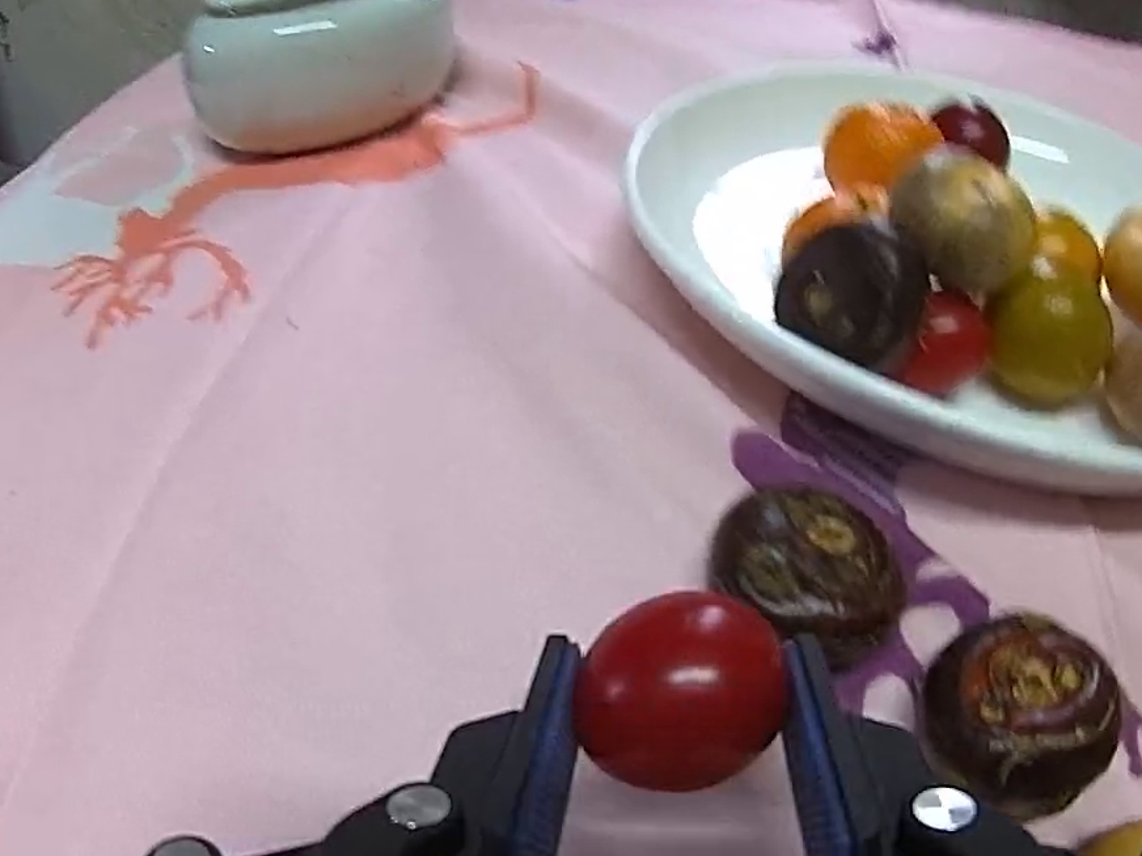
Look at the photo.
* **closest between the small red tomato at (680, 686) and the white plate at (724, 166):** the small red tomato
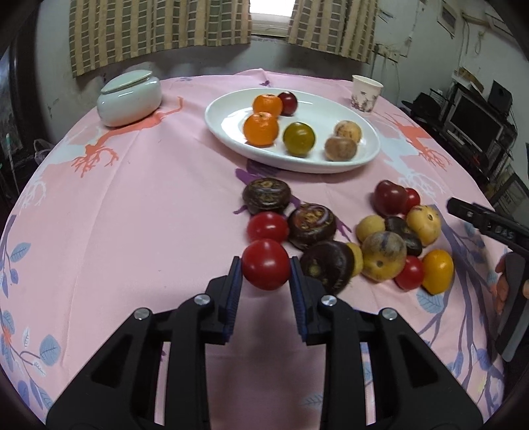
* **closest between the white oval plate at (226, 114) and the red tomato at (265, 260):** the red tomato
